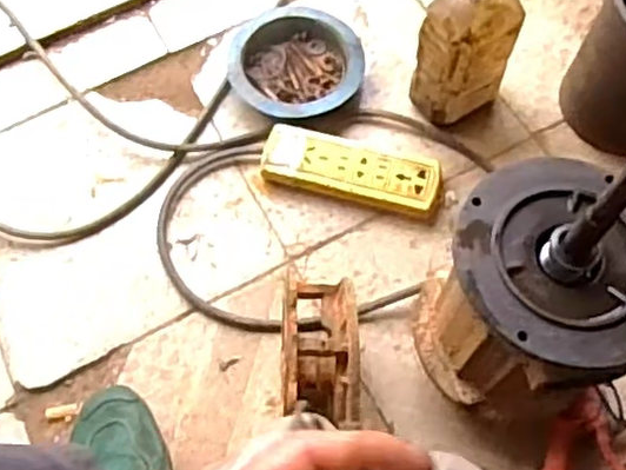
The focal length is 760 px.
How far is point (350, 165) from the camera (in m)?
0.796
